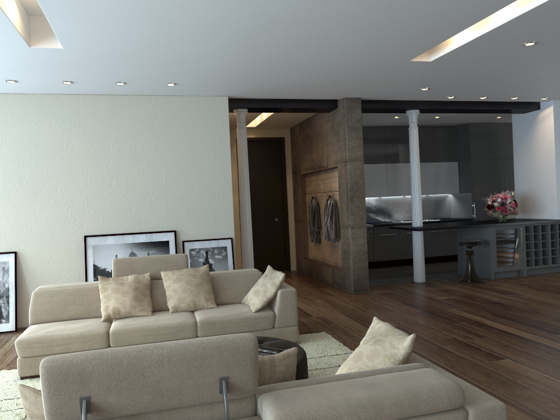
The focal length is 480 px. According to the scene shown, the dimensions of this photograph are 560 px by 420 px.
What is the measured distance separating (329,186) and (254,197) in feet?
7.06

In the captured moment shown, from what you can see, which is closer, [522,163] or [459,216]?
[522,163]

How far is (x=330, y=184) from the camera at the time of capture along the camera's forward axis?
27.5 feet

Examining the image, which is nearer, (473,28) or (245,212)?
(473,28)

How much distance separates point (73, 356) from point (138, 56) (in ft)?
12.6

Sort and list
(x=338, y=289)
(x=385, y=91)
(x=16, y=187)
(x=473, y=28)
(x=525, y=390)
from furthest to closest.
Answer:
(x=338, y=289)
(x=385, y=91)
(x=16, y=187)
(x=473, y=28)
(x=525, y=390)

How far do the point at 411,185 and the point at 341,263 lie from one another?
1.77 m

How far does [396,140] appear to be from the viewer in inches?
415

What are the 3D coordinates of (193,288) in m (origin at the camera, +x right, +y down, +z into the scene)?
(-0.89, 0.81, 4.99)

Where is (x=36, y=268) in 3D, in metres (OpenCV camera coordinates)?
(-3.13, 0.75, 6.24)

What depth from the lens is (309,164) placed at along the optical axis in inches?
358

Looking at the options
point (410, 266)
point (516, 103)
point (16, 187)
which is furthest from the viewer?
point (410, 266)

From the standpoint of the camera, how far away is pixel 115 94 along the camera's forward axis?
6.49 m

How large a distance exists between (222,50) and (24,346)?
3.28 meters

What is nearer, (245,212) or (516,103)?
(245,212)

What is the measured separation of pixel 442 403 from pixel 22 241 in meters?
5.83

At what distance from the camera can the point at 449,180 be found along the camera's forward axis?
10.9 m

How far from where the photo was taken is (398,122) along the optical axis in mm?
10098

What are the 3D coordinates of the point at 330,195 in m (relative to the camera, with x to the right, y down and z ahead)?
(0.86, -0.25, 8.24)

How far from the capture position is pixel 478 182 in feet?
34.8

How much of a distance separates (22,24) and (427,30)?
3642 millimetres

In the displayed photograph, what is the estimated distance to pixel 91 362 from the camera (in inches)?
68.2

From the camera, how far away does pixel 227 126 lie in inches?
271
